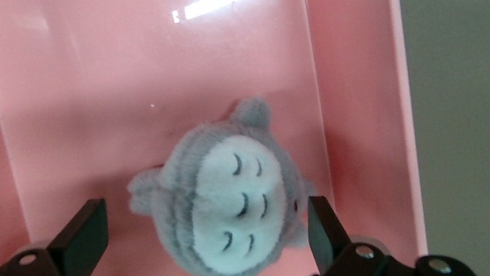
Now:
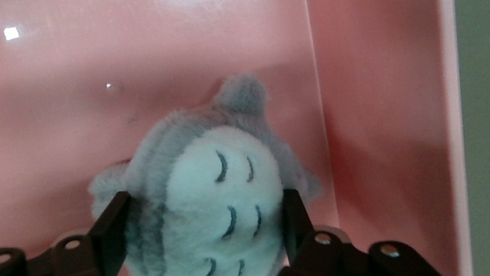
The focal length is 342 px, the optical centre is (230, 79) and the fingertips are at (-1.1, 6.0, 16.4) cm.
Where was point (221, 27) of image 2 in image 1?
[239, 57]
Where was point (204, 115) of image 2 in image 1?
[223, 127]
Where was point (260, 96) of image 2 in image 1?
[267, 114]
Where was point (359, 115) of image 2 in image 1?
[350, 130]
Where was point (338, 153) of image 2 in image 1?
[336, 162]
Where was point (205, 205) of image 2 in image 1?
[226, 191]
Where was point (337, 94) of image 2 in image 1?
[334, 114]
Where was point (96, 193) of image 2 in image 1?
[134, 191]
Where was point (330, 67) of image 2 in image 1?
[328, 91]
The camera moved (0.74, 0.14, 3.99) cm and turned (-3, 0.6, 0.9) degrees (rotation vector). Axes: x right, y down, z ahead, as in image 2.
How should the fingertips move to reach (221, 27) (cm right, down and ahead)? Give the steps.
Match in image 1: (239, 57)
Lens distortion: small, but the point shifts too little to triangulate reliably
Estimated depth ≈ 18.0 cm
Right of the camera = (x − centre x) × depth / focal length = (221 − 230) × 18.0 / 342 = -0.5 cm
Down from the camera = (y − centre y) × depth / focal length = (27 − 79) × 18.0 / 342 = -2.7 cm
Offset = (right, down, depth) − fingertips = (-0.5, -2.7, 18.0) − (-1.1, 6.0, 16.4) = (0.6, -8.7, 1.6) cm
Would closing now pinch that exact spot? no
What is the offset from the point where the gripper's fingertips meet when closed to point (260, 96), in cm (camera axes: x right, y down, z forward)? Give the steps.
Match in image 1: (267, 114)
Lens distortion: small
With the camera's turn undone = (267, 114) rotated by (3, -0.6, -0.9) degrees = (264, 95)
Shift in x = 264 − 260 = 4 px, too small to triangulate
Estimated depth ≈ 16.4 cm
Right of the camera = (x − centre x) × depth / focal length = (260 − 230) × 16.4 / 342 = 1.4 cm
Down from the camera = (y − centre y) × depth / focal length = (96 − 79) × 16.4 / 342 = 0.8 cm
Offset = (right, down, depth) − fingertips = (1.4, 0.8, 16.4) − (-1.1, 6.0, 16.4) = (2.5, -5.2, 0.0) cm
Would closing now pinch that exact spot? no
